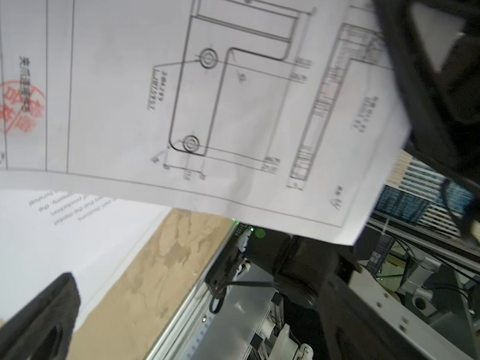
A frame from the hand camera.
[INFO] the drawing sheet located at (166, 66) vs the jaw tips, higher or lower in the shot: Higher.
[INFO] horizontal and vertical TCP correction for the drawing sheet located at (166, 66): Left 0.018 metres and up 0.067 metres.
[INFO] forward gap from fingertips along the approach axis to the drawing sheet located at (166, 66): 0.061 metres.
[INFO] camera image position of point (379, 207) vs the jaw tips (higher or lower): Higher.
